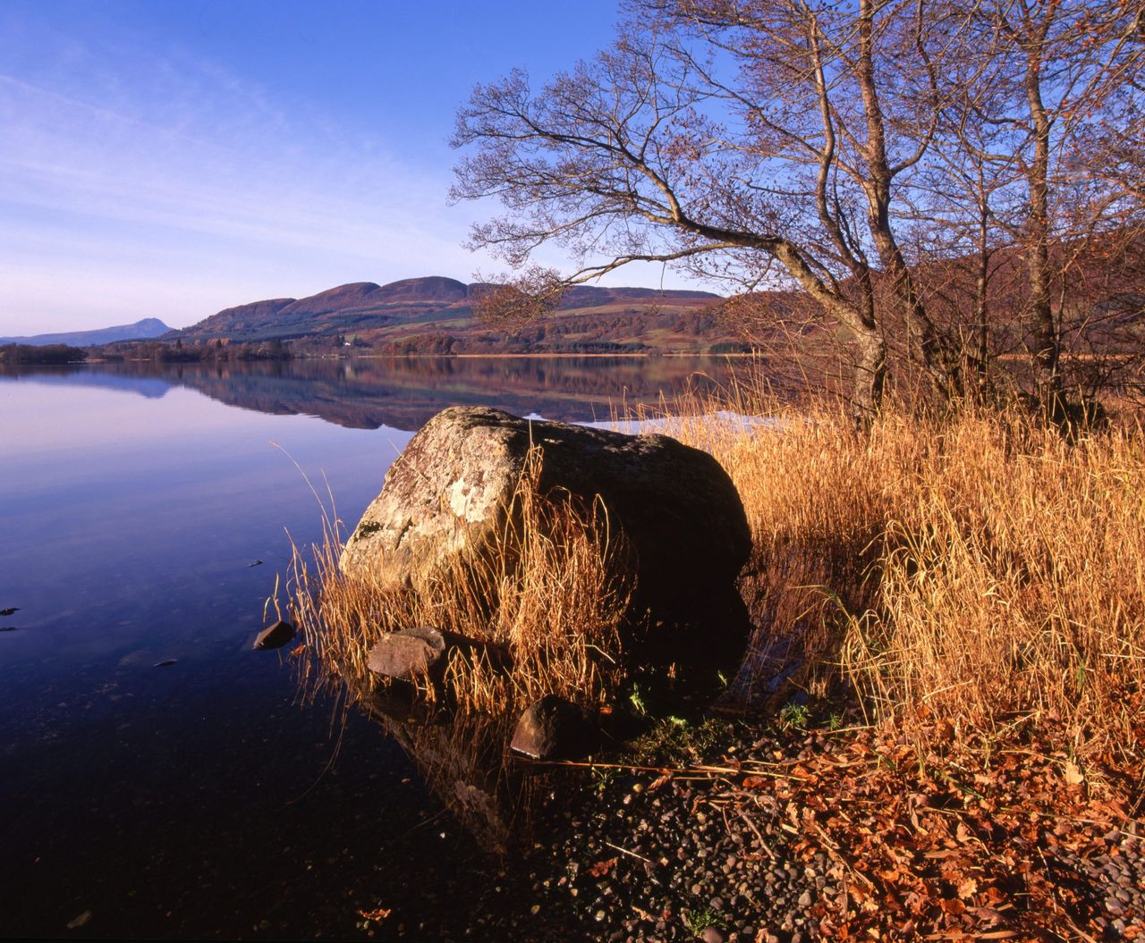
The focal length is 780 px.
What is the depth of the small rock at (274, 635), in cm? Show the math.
Edges: (254, 649), (293, 626)
True span ≈ 36.1 cm
Span in pixels = √((293 − 254)² + (649 − 626)²) = 45 px
Depth = focal length × true span / span in pixels = 780 × 36.1 / 45 = 625.7 cm
